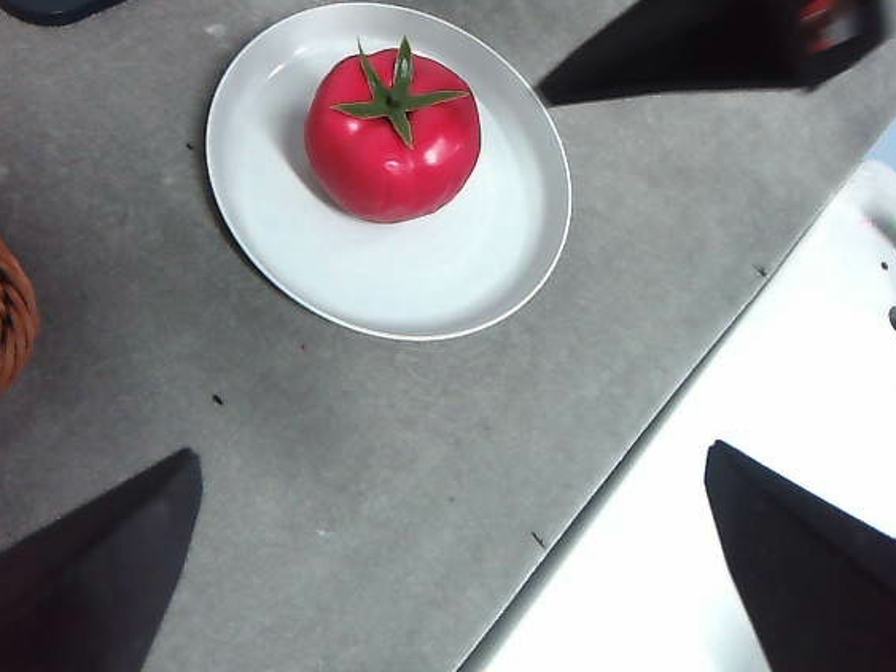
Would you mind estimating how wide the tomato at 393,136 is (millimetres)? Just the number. 76
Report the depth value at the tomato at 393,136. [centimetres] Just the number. 30.7
